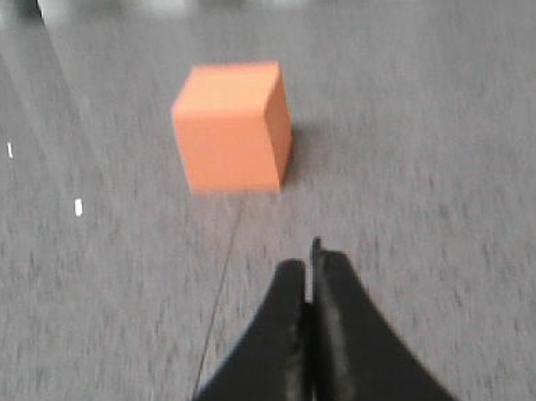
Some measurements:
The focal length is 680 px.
1. Should you shift left or right to be lined up with the orange cube?
left
2. After going 70 cm forward, am I still short of the orange cube?
no
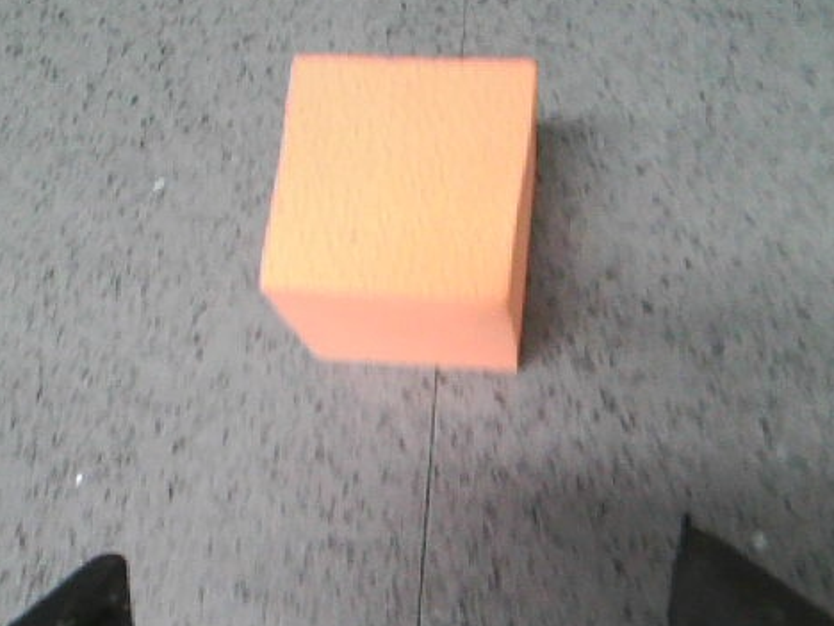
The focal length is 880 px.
3. After going 20 cm forward, am I still short of the orange cube?
no
